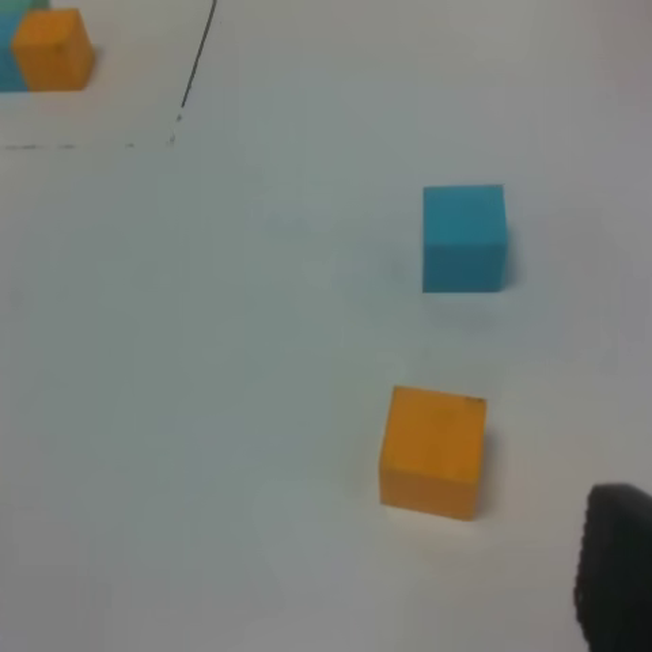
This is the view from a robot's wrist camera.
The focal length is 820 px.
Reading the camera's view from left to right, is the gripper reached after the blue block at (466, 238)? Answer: no
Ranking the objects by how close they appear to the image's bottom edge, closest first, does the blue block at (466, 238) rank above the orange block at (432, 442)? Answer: no
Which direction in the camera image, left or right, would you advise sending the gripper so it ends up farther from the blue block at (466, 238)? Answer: left
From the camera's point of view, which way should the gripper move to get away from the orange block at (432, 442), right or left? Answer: left
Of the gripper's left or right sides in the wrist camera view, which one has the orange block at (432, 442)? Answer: right
